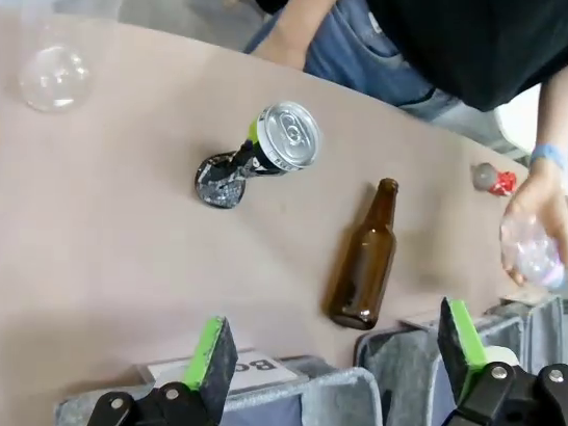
**In terms of distance from the camera, by what margin does the point at (191, 16) exceed the crushed black can at (260, 155)?
a. 58.3 centimeters b. 118.9 centimeters**
b

**In terms of distance from the camera, by what margin does the brown bottle at (363, 258) exceed the point at (278, 423)?
a. 6.7 centimeters b. 4.8 centimeters**
a

**In terms of distance from the camera, by what margin does the point at (533, 237) exceed the point at (539, 400)?
a. 28.2 centimeters b. 45.3 centimeters**
a

